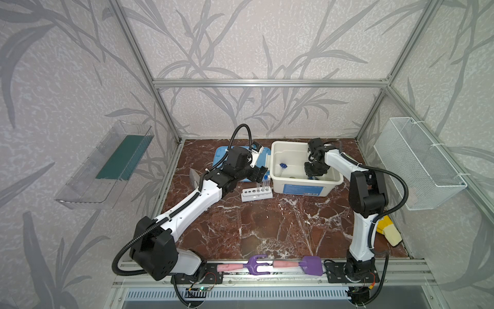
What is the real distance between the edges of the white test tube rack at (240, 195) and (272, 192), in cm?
16.2
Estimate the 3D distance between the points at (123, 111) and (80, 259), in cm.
55.3
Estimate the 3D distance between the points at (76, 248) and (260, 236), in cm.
64.2
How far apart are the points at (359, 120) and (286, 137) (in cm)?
47.2
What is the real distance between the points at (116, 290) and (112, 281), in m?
0.040
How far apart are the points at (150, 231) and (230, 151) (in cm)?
30.2
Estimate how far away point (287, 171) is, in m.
1.079
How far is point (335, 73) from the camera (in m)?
0.967
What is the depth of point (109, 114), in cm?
72.4
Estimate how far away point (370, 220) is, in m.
0.583
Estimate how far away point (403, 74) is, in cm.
90.3
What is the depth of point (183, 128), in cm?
123.0
